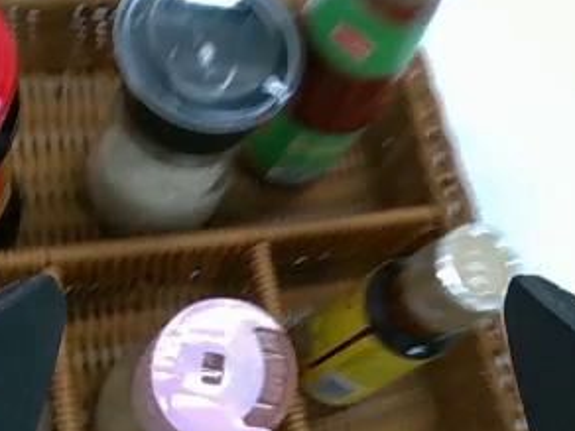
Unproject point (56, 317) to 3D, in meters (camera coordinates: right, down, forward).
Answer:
(-0.045, 0.020, 0.151)

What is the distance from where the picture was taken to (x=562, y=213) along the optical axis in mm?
447

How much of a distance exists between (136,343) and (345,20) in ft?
0.554

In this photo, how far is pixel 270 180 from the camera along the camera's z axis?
374 millimetres

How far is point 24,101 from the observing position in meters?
0.365

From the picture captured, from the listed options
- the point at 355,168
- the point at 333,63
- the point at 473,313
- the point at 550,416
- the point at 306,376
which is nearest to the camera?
the point at 550,416

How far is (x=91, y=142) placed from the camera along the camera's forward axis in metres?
0.339

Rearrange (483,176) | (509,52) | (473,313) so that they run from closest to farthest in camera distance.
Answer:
(473,313)
(483,176)
(509,52)

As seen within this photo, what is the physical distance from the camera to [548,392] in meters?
0.125

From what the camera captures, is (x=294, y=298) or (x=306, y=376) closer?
(x=306, y=376)

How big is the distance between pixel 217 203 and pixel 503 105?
20.9 cm

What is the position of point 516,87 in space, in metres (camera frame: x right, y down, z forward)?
(0.143, -0.079, 0.472)

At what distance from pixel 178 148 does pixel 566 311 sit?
17.6 cm

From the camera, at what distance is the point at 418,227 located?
1.155 ft

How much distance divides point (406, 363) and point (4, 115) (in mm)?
156

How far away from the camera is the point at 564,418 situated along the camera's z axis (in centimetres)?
11.7

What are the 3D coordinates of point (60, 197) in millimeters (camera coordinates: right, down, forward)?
(-104, -8, 353)

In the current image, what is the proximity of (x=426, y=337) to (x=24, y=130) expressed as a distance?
0.215m

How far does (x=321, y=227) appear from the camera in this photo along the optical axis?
1.080 feet

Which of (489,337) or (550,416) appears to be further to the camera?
(489,337)

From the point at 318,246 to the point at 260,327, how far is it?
9.9cm

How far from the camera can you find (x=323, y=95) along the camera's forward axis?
28.5 centimetres

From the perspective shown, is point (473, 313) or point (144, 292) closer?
point (473, 313)
